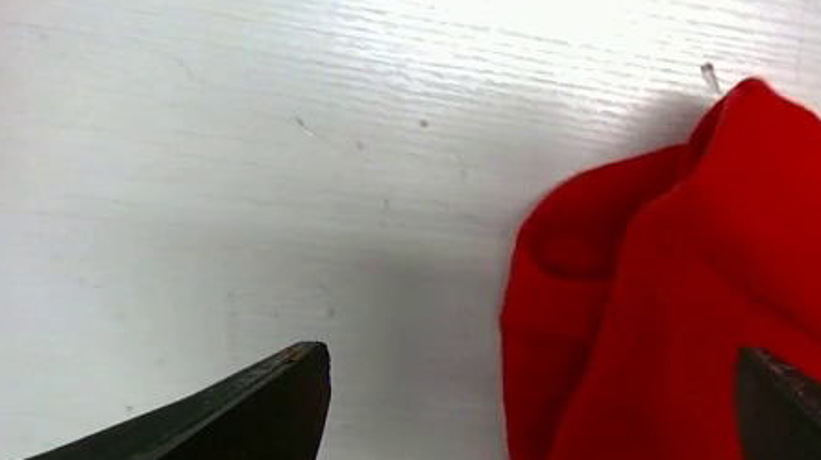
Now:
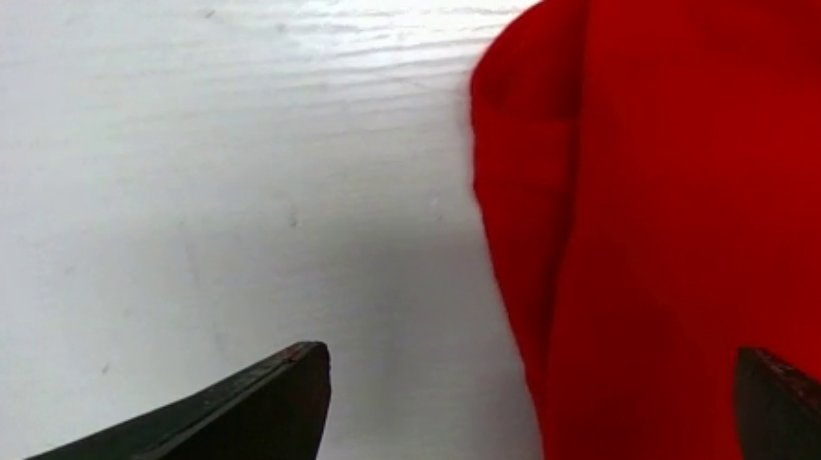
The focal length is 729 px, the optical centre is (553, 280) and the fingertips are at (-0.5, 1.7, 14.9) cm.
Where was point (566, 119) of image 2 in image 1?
[600, 280]
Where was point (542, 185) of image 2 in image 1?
[563, 335]
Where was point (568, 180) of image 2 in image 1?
[590, 333]
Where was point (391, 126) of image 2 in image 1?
[436, 236]
